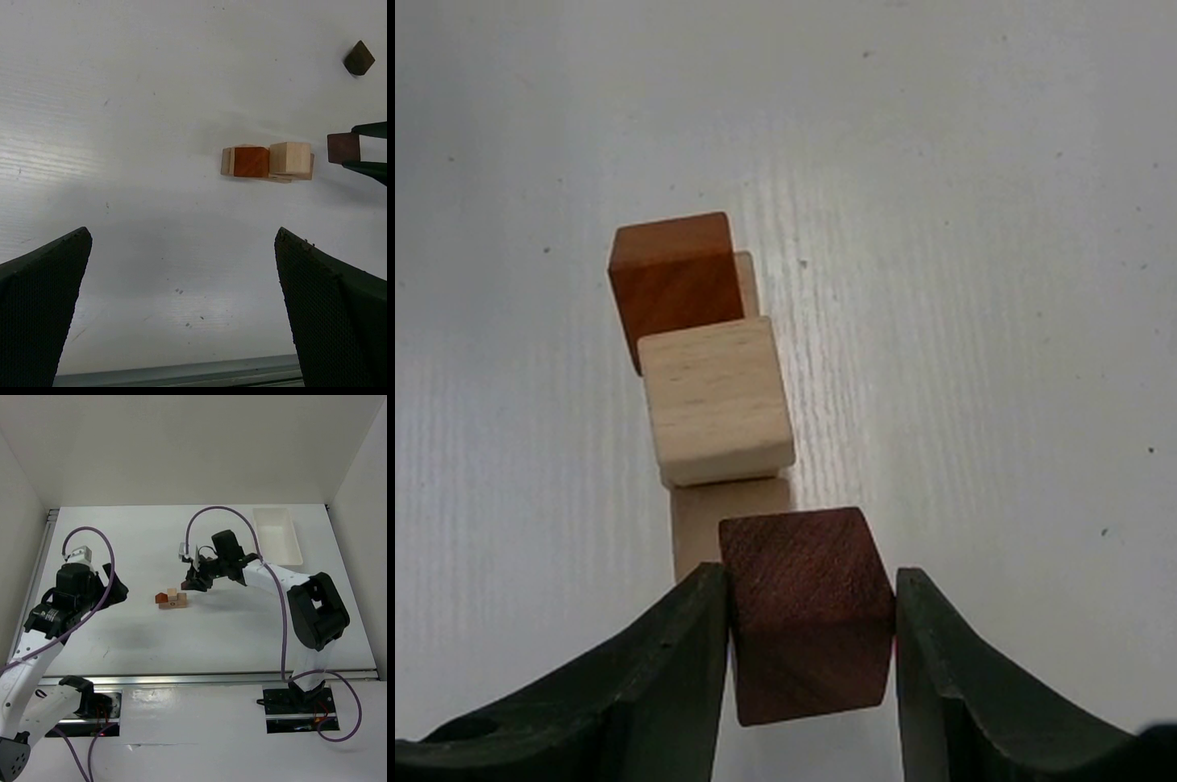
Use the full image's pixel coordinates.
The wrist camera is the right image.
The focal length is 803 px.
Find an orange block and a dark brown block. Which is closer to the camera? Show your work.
Orange block: at (672, 285), depth: about 19.1 cm
Dark brown block: at (809, 642), depth: about 14.4 cm
Comparison: 14.4 < 19.1
Closer: dark brown block
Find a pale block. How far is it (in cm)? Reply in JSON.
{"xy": [715, 400], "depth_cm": 17.3}
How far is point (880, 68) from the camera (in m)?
0.268
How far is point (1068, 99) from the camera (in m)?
0.269
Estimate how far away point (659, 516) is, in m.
0.241
